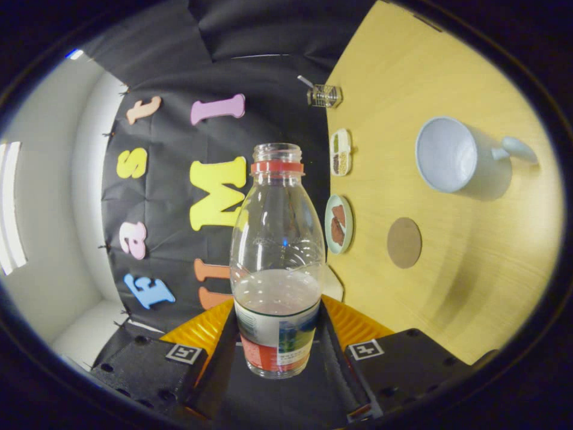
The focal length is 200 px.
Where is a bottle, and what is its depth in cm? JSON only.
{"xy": [278, 250], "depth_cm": 10.0}
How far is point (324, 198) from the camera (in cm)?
75.9
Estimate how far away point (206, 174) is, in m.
0.784
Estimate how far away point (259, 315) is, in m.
0.100
